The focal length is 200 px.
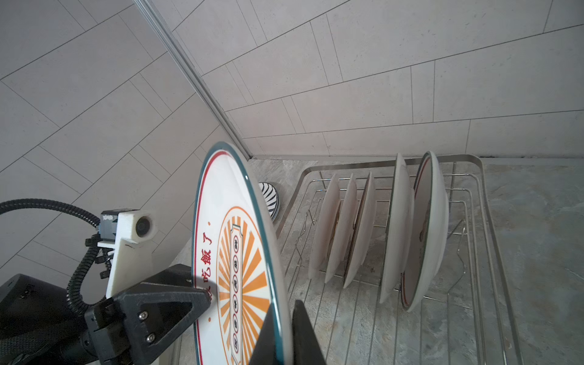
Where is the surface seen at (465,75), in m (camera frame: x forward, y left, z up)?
(0.362, -0.325, 0.200)

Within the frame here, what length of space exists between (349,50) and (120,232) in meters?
0.491

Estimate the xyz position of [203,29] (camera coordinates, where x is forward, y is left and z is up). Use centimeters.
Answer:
(57.0, 21.8, 43.5)

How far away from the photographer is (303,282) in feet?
1.414

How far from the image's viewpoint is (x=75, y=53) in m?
0.521

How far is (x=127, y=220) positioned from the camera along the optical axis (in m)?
0.214

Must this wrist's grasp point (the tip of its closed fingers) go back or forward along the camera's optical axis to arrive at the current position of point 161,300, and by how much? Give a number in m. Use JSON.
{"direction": "forward", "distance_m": 0.099}

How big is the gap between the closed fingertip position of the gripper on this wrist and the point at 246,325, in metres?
0.056

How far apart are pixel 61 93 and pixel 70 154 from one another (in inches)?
5.51

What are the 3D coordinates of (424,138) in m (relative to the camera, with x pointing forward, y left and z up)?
(0.478, -0.335, 0.128)

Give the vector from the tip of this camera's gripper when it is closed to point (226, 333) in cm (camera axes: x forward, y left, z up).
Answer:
(8.0, 4.5, -5.9)

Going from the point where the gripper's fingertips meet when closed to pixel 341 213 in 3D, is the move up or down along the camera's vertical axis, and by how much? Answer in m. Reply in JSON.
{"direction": "up", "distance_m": 0.028}

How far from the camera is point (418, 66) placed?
15.22 inches

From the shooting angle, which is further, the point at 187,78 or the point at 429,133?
the point at 187,78

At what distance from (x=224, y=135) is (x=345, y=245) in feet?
2.328

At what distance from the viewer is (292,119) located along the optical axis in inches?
25.61

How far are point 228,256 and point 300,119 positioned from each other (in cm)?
54.3

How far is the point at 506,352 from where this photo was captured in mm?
254

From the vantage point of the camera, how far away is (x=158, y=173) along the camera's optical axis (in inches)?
27.14

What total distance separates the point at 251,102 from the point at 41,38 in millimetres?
504

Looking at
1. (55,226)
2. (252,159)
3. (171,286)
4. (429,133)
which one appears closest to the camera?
(171,286)

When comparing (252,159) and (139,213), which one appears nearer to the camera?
(139,213)

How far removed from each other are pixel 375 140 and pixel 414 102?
12.7 centimetres

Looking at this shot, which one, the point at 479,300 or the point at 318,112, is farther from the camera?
the point at 318,112

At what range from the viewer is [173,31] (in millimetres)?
631

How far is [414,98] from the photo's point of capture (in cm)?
42.9

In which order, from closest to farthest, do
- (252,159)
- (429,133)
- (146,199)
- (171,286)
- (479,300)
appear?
1. (171,286)
2. (479,300)
3. (429,133)
4. (146,199)
5. (252,159)
